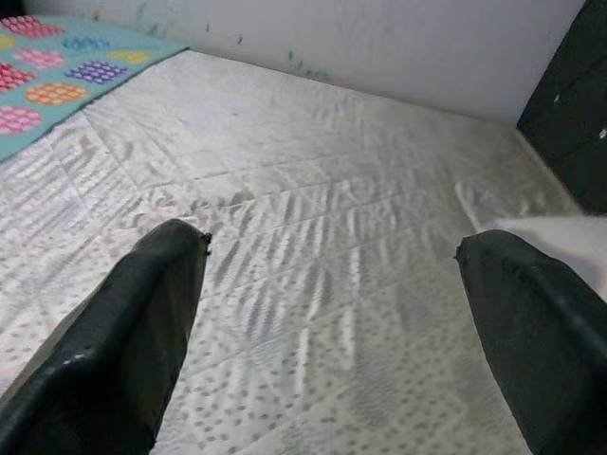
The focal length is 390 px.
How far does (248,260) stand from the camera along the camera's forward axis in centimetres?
60.1

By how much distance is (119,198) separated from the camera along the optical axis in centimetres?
66.0

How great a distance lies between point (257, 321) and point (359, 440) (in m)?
0.187

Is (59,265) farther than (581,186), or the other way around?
(581,186)

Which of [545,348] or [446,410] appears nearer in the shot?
[545,348]

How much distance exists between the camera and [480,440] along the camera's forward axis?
17.79 inches

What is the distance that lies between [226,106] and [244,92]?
0.128 metres

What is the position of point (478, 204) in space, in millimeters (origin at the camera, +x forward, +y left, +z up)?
(887, -400, 45)

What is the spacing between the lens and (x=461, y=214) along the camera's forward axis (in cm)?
83.6

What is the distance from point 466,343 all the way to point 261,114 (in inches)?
29.46

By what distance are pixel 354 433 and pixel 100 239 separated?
17.51 inches

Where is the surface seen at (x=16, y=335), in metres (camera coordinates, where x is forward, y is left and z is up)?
(0.443, 0.329, -0.127)

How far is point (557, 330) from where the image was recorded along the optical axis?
6.5 cm

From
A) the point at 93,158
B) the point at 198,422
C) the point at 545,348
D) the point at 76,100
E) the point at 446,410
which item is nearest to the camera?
the point at 545,348

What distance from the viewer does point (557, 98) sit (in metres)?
1.125

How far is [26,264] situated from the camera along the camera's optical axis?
0.520m

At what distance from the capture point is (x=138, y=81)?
104.9cm

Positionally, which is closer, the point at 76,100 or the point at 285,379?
the point at 285,379

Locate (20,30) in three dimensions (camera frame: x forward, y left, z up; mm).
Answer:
(1138, 831, 566)

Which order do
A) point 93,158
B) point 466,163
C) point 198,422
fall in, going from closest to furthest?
point 198,422
point 93,158
point 466,163

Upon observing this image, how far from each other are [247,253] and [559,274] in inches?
21.98

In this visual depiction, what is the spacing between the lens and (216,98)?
3.479ft

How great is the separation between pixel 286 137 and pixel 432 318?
22.15 inches
